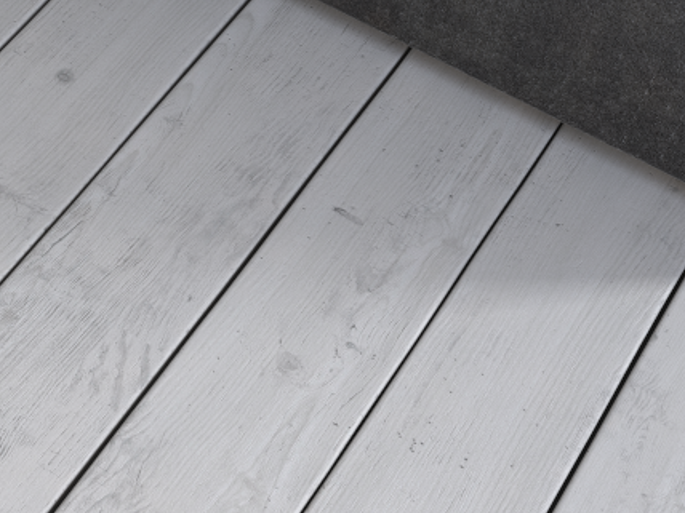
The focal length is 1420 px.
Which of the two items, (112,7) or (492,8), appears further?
(112,7)

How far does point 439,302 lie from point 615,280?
17cm

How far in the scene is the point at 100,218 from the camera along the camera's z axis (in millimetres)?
1332

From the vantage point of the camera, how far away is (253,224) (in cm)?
135

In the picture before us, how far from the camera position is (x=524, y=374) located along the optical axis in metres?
1.29

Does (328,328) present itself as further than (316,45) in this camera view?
No

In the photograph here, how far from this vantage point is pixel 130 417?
1.22 metres

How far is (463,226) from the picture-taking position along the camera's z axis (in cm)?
138

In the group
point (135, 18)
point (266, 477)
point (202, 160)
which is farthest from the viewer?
point (135, 18)

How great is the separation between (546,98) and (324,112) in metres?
0.22

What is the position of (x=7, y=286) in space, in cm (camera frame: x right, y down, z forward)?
(-31, 3, 128)

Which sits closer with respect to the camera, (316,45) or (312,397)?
(312,397)

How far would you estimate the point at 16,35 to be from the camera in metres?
1.44

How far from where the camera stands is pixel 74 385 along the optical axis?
48.5 inches

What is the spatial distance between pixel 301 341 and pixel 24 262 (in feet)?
0.87

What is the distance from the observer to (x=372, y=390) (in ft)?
4.15

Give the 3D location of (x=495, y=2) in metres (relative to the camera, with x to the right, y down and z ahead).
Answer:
(0.14, -0.24, 1.34)

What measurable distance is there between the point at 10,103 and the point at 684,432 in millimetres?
709

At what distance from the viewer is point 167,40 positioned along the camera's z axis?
1458mm

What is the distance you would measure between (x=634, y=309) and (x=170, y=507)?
47 centimetres

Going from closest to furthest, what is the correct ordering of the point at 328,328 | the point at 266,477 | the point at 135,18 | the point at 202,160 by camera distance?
the point at 266,477
the point at 328,328
the point at 202,160
the point at 135,18

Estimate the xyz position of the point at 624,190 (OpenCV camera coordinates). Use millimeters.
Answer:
(272, -64, 1422)

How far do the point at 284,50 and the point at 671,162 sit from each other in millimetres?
399
